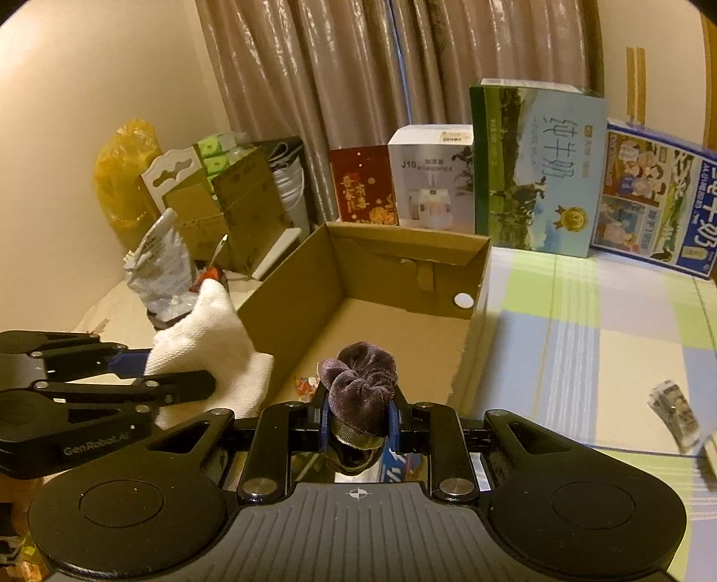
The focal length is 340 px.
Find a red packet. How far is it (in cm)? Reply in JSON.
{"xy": [362, 170], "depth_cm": 54.2}
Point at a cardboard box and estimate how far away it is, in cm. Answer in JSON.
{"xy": [382, 285], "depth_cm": 45.2}
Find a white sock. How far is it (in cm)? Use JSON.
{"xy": [210, 340], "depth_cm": 18.3}
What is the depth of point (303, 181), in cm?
149.4
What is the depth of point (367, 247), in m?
0.416
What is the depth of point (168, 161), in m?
1.181
